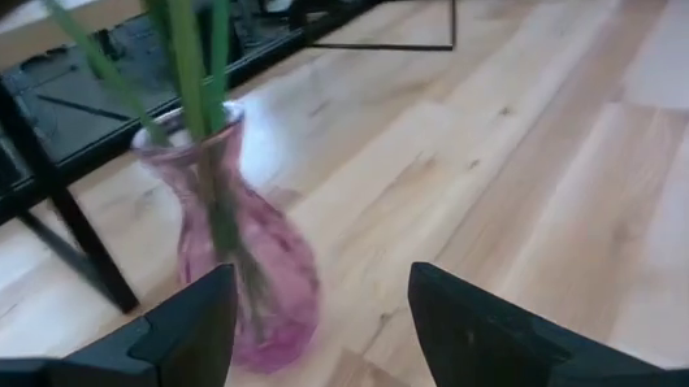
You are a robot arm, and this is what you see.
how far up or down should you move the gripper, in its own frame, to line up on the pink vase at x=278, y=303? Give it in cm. You need 3.1 centimeters down.
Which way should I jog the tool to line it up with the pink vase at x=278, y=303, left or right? Easy: left.
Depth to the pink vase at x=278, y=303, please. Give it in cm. Its depth is about 15.6 centimeters.
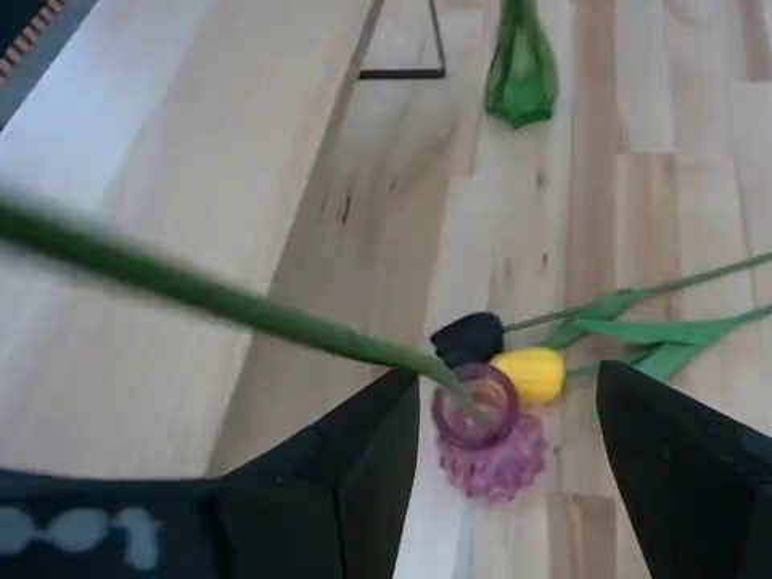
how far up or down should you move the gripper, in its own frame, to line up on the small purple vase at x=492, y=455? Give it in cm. You need 10.7 centimeters down.
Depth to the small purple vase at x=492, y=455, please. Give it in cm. Its depth is about 25.7 centimeters.
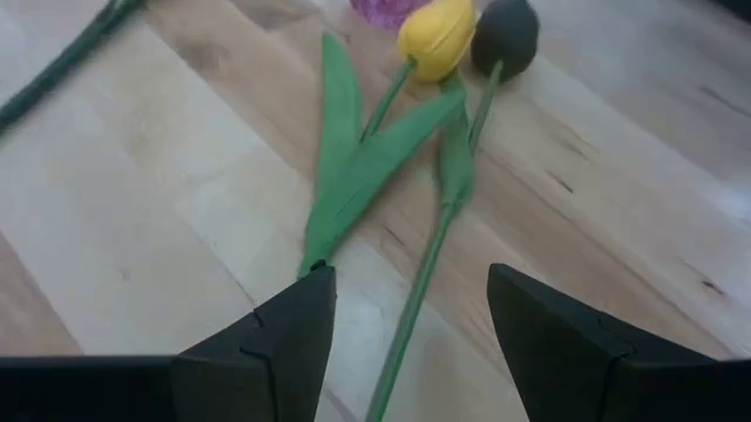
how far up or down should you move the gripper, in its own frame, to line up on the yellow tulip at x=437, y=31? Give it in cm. You need 7.3 centimeters up.
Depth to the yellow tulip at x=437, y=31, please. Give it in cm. Its depth is about 17.7 centimeters.
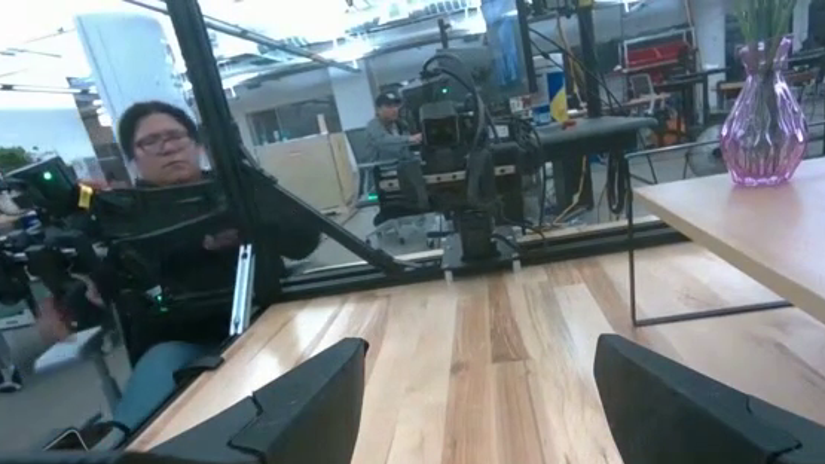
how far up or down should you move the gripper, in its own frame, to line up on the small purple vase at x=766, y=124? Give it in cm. You need 3.1 centimeters up.
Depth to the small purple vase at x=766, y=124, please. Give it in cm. Its depth is about 37.6 centimeters.
